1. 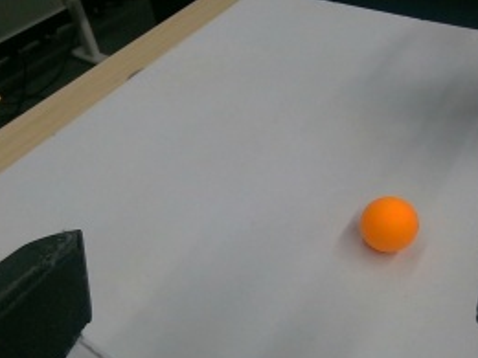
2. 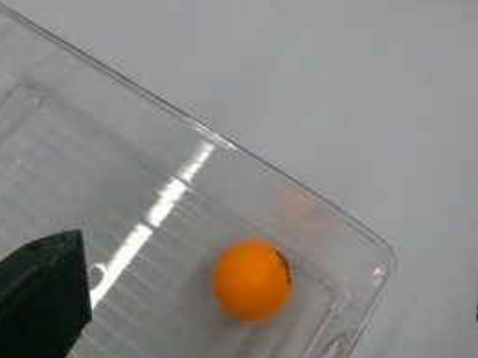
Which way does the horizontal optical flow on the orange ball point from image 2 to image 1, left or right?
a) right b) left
a)
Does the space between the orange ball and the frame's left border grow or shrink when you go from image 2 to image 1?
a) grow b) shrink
a)
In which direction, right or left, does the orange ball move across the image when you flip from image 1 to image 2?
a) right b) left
b)
